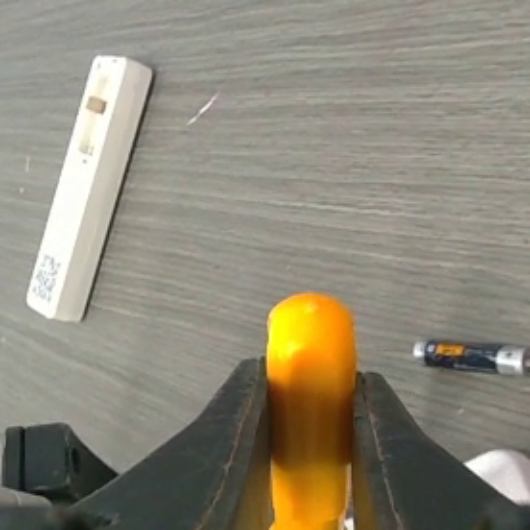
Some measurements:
Pushing the slim white remote over toward the small dark-and-metal battery near (440, 354): left or right, camera view?
right
If the slim white remote and the small dark-and-metal battery near (440, 354) swapped places, on which side of the small dark-and-metal battery near (440, 354) would the slim white remote then be in the image, left or right?
right
If pixel size alone were used to judge real size, would that method overestimate or underestimate the slim white remote relative to the small dark-and-metal battery near (440, 354)?
underestimate
If the photo is rotated 90 degrees clockwise, which ends up farther right: the small dark-and-metal battery near (440, 354) or the slim white remote?
the slim white remote
